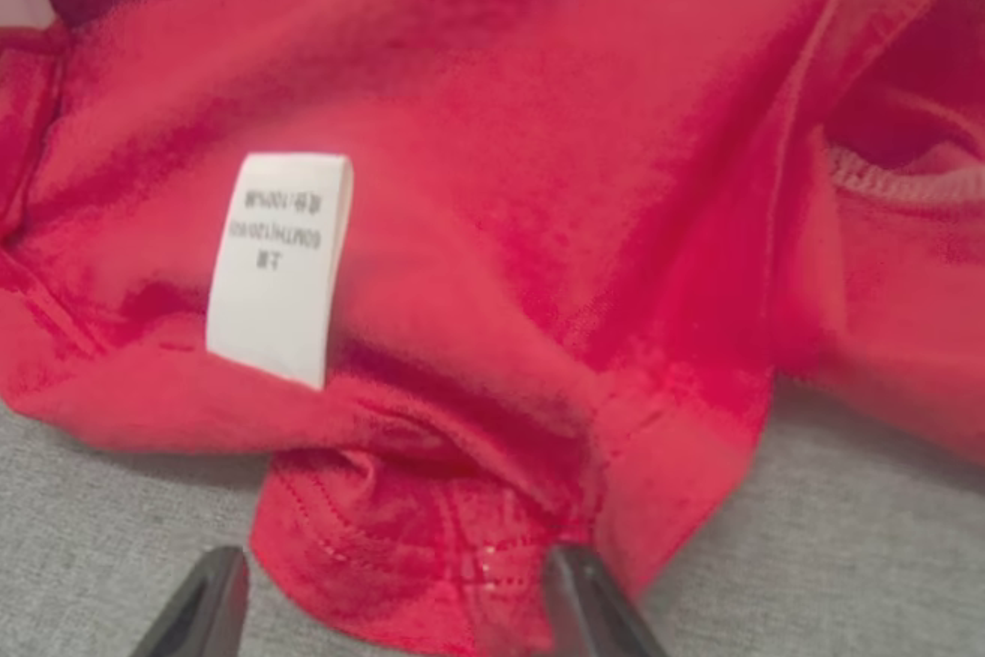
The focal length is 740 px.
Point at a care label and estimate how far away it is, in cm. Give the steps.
Pixel: (281, 267)
Edge pixels: (262, 369), (294, 154)
Size in pixels = sqrt((294 - 262)^2 + (369 - 154)^2) = 217 px
True size ≈ 3.1 cm
Distance = focal length * true size / size in pixels = 740 * 3.1 / 217 = 10.6 cm
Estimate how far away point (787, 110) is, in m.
0.101
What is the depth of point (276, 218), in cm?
10.6
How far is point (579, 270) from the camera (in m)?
0.116
